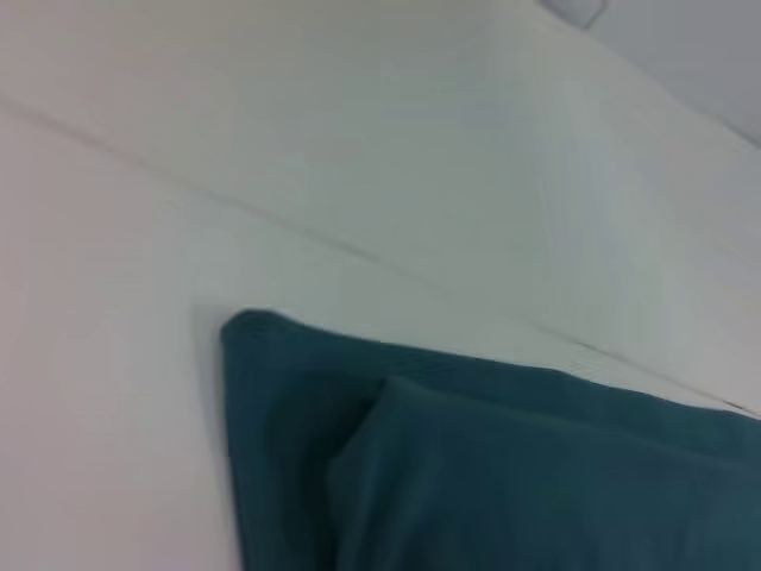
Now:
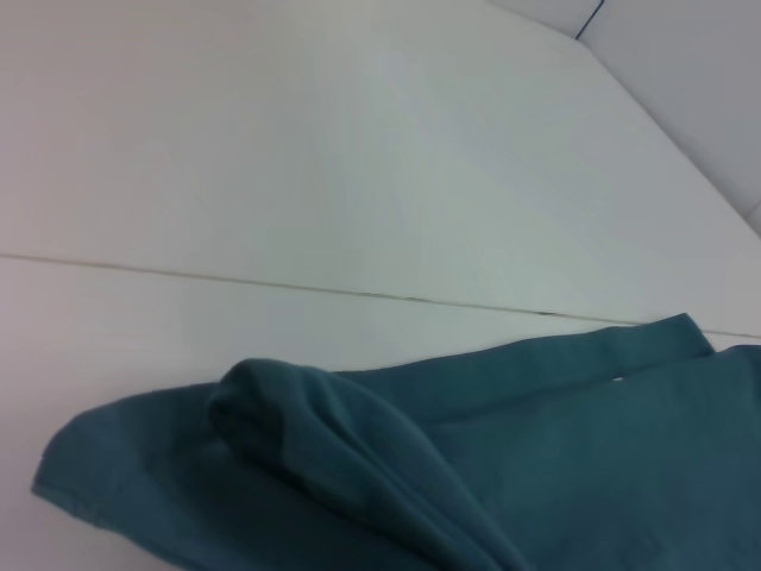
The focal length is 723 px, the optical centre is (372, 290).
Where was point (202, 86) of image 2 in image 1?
[436, 113]
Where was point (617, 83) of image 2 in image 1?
out of view
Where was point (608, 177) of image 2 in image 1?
out of view
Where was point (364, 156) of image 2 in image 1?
[572, 210]
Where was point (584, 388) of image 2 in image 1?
out of view
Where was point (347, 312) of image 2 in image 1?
[553, 350]
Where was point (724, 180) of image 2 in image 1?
out of view
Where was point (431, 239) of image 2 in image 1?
[631, 304]
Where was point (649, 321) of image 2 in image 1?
out of view
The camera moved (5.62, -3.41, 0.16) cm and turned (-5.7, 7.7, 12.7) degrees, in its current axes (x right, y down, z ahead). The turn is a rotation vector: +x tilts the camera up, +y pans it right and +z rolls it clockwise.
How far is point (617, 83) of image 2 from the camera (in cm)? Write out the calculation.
Same point in image 1: out of view, so can't triangulate
Depth ≈ 100.2 cm
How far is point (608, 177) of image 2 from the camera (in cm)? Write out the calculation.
Same point in image 1: out of view, so can't triangulate
Depth ≈ 73.0 cm
